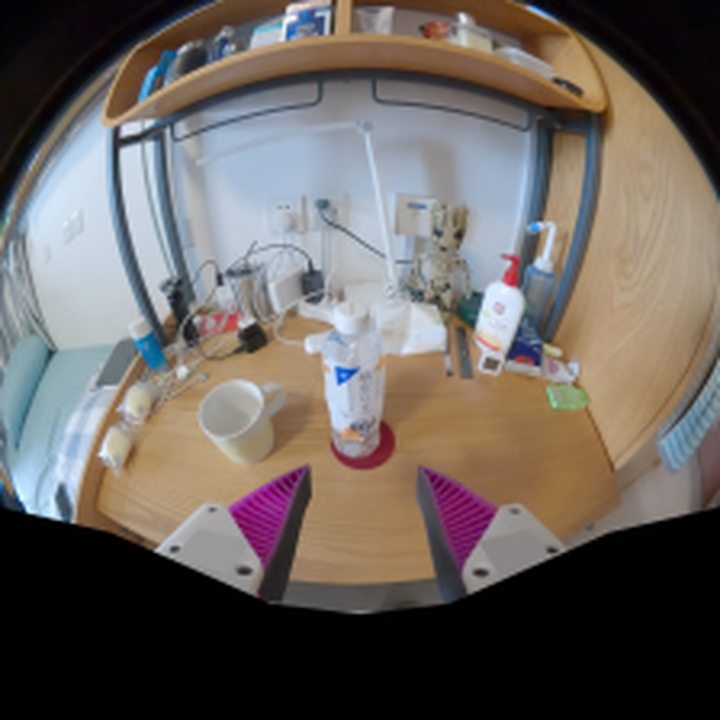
the round red coaster at pixel column 368, row 461 distance from the wooden desk at pixel column 483, row 451	6.3 inches
the wooden desk at pixel column 483, row 451 z-depth	13.6 inches
the red cap at pixel column 512, row 274 observed depth	15.2 inches
